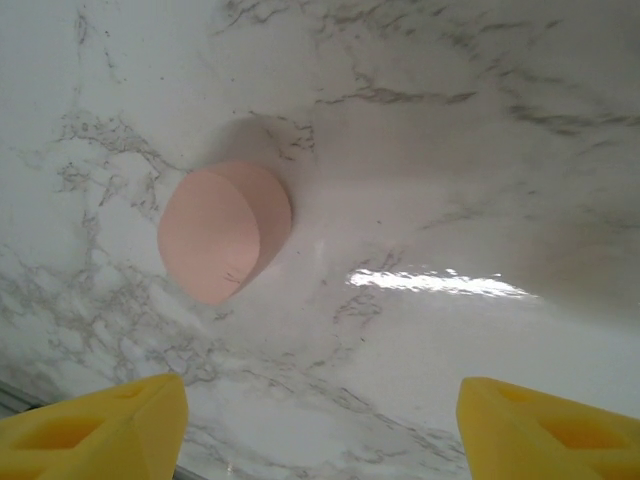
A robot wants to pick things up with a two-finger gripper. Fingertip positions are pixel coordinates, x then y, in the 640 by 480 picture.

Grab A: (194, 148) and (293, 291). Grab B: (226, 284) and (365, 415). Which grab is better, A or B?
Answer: A

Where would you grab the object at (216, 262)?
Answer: [[186, 168], [292, 287]]

